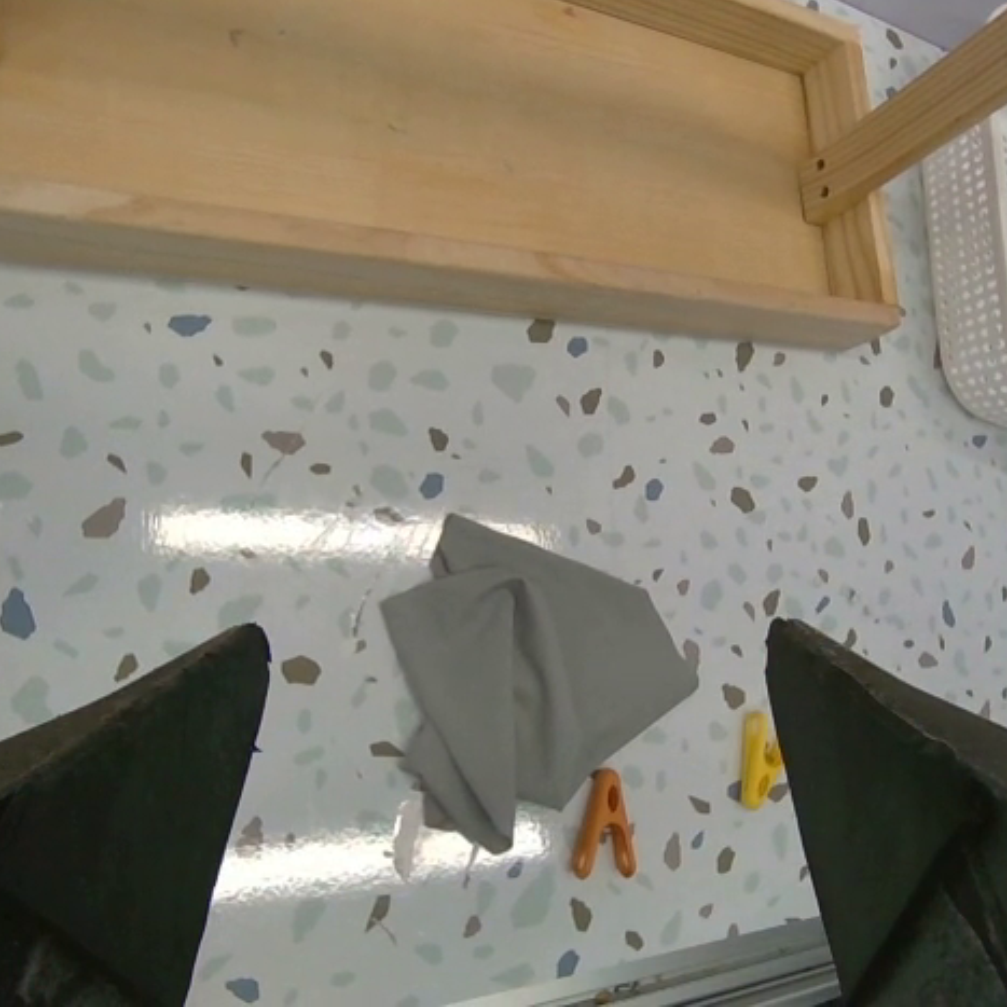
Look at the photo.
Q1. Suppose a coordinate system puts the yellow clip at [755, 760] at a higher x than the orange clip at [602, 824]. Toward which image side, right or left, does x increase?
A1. right

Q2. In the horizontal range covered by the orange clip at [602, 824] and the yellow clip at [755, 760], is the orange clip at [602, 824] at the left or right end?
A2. left

